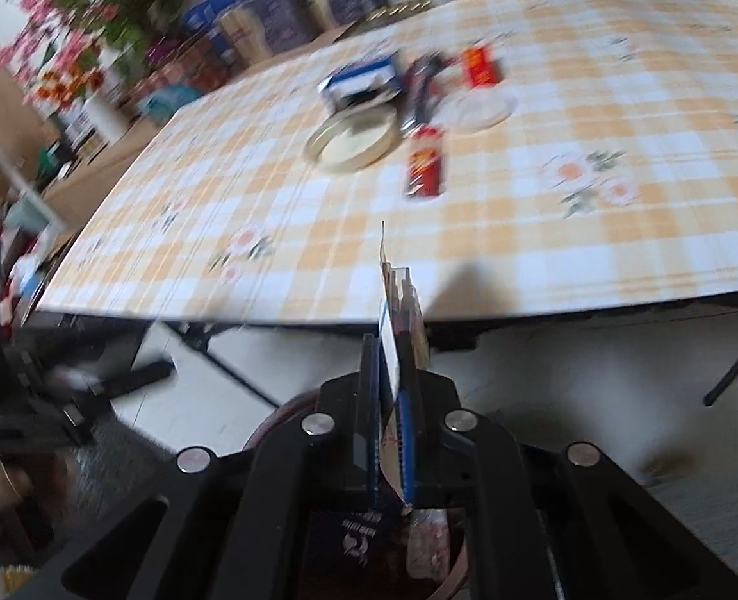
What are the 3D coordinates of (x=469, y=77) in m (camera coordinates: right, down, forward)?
(0.097, -0.213, 0.329)

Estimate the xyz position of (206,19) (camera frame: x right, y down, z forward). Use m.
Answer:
(-0.478, -0.775, 0.842)

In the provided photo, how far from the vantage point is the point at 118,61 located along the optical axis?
91.7cm

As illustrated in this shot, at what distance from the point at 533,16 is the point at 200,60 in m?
0.780

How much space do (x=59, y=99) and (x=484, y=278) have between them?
1461 millimetres

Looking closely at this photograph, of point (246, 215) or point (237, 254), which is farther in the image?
point (246, 215)

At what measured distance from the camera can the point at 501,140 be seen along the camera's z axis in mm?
280

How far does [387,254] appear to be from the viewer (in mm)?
260

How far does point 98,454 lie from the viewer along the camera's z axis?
0.299m

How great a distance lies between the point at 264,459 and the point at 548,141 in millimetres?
289

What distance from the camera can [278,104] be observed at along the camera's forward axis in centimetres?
50.4

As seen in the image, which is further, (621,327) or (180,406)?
(180,406)

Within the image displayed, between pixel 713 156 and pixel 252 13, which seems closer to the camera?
pixel 713 156

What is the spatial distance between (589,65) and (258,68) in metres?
0.784

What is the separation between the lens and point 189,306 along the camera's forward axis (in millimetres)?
311

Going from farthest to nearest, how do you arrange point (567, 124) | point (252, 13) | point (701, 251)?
point (252, 13) → point (567, 124) → point (701, 251)

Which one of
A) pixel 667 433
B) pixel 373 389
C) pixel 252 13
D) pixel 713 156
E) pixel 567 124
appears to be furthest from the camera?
pixel 252 13

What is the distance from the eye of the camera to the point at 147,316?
1.082ft

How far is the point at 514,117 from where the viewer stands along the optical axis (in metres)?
0.290

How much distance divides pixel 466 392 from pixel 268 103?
1.941 ft

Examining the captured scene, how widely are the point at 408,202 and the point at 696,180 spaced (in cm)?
21.2

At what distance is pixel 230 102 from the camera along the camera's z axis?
0.616 metres

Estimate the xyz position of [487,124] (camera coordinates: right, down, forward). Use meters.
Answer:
(0.100, -0.146, 0.298)
